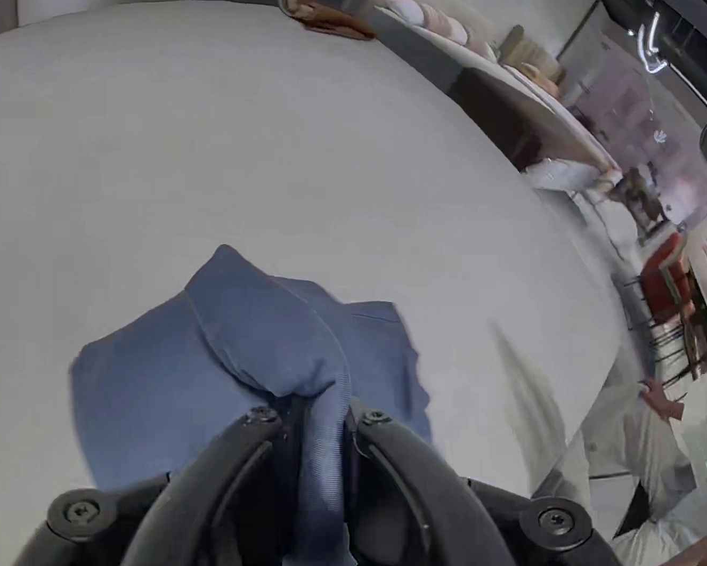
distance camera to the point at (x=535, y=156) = 1.38m.
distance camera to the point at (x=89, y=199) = 0.21m.
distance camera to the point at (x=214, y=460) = 0.07m.
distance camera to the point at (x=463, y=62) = 1.51m.
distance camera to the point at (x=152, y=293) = 0.20m.
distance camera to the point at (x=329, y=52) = 0.62m.
